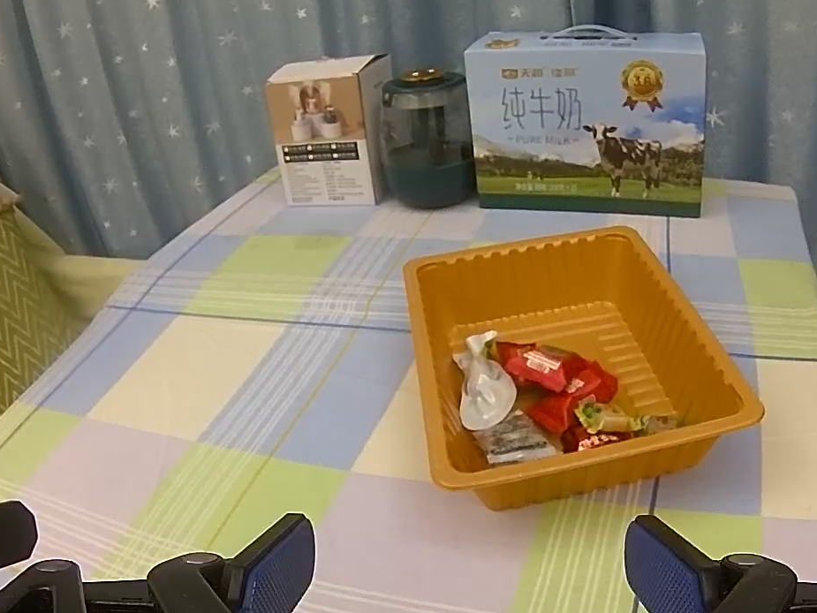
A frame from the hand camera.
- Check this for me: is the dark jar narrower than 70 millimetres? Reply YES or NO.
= NO
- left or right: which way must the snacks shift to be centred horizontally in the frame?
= left
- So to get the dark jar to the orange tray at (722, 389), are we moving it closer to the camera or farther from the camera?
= closer
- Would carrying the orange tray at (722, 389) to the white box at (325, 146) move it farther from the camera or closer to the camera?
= farther
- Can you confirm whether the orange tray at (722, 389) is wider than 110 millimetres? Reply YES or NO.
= YES
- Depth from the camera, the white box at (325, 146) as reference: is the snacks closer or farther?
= closer
